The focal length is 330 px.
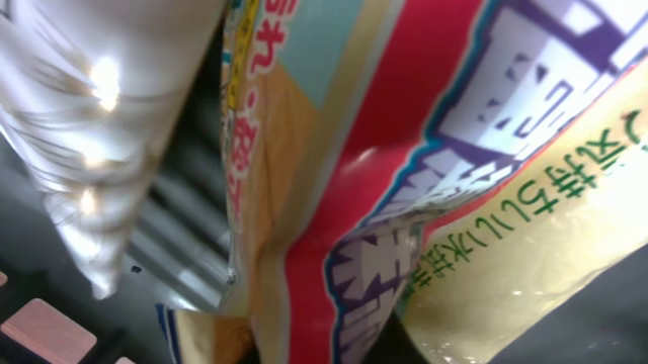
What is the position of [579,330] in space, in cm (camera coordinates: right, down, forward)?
(9.0, 5.2, 11.5)

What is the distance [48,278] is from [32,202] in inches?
1.10

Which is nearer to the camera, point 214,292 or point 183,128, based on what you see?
point 183,128

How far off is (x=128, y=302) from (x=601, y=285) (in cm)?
17.2

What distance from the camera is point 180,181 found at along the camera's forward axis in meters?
0.11

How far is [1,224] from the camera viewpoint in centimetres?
11.4

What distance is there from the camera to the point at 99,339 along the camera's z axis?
0.12 meters

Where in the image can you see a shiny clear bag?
[91,131]

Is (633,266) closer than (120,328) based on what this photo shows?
Yes

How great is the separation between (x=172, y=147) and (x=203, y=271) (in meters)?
0.05

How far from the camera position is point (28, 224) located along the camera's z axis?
0.12 meters

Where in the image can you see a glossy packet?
(425, 202)

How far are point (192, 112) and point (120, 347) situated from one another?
0.09 m

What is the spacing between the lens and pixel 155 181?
0.11m

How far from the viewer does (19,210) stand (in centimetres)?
11.6

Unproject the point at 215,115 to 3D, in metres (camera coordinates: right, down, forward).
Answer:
(-0.033, -0.020, 0.098)

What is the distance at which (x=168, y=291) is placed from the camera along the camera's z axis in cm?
12.9

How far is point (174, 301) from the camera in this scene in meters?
0.13
